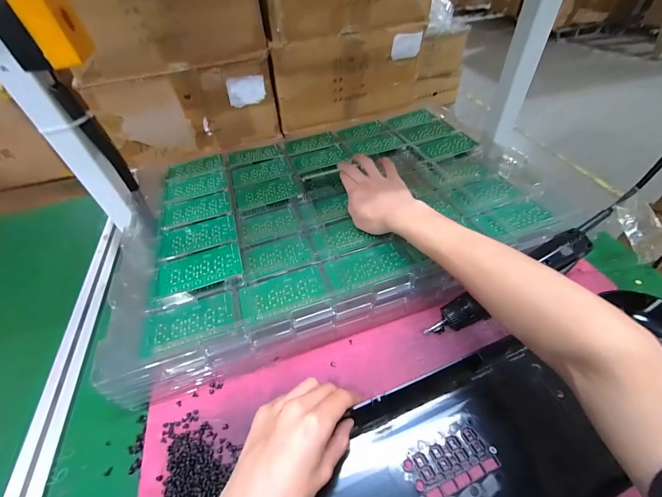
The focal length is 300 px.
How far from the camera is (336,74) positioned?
975 millimetres

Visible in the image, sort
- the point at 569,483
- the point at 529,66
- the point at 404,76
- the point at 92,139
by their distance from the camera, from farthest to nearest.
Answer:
the point at 404,76 → the point at 529,66 → the point at 92,139 → the point at 569,483

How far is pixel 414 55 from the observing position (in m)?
1.01

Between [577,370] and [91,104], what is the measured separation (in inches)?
43.87

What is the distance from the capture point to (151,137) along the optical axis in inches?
36.76

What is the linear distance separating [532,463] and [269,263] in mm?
386

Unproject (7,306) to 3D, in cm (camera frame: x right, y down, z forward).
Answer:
(-78.1, 14.0, 72.1)

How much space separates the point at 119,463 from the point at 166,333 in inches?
5.49

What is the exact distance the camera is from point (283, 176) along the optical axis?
1.782 ft

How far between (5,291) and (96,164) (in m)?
0.54

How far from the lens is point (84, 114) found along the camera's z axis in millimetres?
428

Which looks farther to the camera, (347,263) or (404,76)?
(404,76)

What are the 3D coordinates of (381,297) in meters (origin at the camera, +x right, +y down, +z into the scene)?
(0.060, 0.059, 0.354)

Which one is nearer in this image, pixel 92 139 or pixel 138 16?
pixel 92 139

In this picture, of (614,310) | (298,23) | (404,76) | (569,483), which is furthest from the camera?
(404,76)

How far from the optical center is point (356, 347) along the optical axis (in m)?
0.38

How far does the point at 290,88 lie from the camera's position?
37.65 inches

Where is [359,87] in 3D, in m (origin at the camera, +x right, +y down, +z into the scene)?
(0.098, -0.553, 1.030)

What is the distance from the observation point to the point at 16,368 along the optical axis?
72.2cm

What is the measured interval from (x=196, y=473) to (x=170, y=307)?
0.593 feet

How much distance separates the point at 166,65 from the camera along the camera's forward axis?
814 mm

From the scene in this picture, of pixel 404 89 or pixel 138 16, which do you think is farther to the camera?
pixel 404 89

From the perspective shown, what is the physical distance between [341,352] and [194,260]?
0.23 metres
